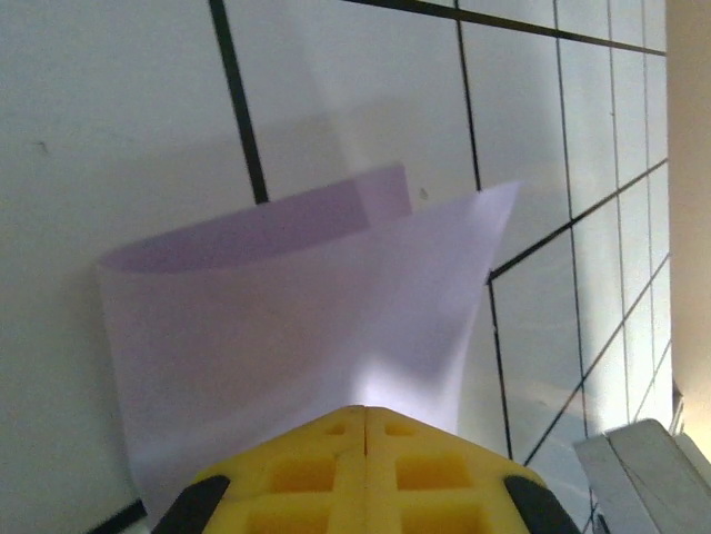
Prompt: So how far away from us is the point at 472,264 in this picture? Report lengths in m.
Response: 0.171 m.

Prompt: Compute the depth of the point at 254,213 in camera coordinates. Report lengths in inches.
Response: 3.9 in.

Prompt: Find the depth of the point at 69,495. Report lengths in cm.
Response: 7.5 cm.

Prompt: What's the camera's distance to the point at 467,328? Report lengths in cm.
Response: 16.9 cm.

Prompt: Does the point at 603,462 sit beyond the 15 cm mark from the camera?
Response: Nope.

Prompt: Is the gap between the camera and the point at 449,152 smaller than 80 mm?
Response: Nope.

